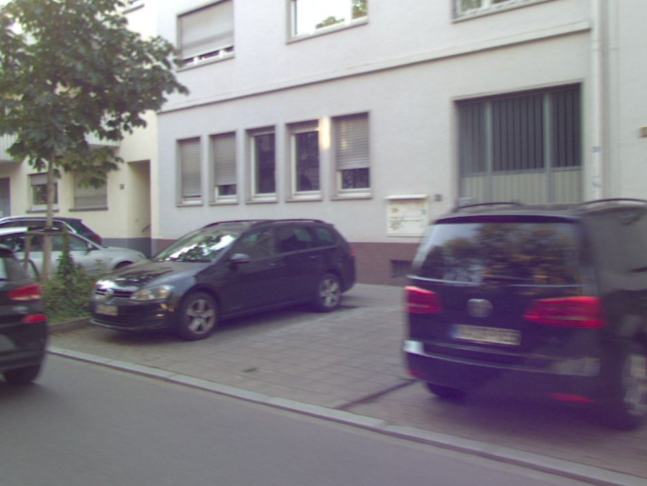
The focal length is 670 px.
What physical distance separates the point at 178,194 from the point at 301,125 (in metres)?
4.63

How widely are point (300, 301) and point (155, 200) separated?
948 centimetres

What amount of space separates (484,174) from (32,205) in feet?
57.4

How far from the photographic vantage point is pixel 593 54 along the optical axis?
413 inches

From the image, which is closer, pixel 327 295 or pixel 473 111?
pixel 327 295

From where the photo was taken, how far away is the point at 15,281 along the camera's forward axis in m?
5.72

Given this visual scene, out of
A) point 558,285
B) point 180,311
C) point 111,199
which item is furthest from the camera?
point 111,199

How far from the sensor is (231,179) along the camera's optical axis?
1649 cm

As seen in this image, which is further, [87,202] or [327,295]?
[87,202]

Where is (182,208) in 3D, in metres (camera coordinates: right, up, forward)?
(-3.72, 0.88, 17.71)

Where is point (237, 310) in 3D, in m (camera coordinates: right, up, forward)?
(-1.17, -0.88, 9.24)

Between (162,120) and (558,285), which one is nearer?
(558,285)

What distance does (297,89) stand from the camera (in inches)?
582

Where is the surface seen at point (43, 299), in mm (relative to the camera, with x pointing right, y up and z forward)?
(-2448, -476, 5929)

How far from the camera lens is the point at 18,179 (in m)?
23.9

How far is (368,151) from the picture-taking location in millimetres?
13729

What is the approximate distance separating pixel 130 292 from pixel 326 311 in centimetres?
331

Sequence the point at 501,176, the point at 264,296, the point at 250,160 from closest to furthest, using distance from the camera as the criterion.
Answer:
the point at 264,296, the point at 501,176, the point at 250,160

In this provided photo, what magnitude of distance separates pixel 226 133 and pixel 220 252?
245 inches

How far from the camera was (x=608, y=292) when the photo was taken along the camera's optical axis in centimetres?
451

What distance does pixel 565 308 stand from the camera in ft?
14.9

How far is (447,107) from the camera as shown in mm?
12286

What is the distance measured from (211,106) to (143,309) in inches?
367
